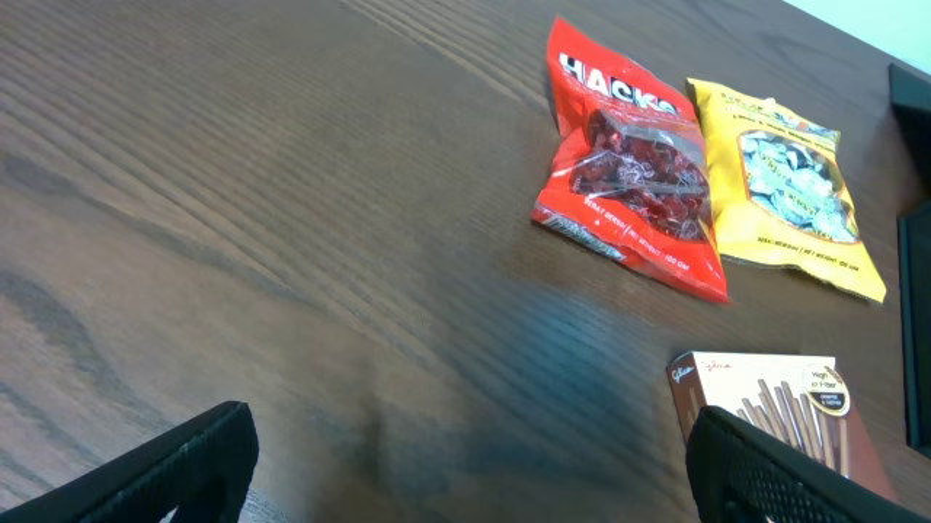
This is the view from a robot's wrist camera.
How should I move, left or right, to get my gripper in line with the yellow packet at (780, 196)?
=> Going by the photo, right.
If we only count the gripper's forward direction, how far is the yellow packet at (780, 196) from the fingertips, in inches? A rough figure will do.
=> About 7 inches along the axis.
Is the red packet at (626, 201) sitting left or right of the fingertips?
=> Looks like right.
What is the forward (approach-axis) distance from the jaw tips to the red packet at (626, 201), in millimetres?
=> Approximately 146 millimetres.
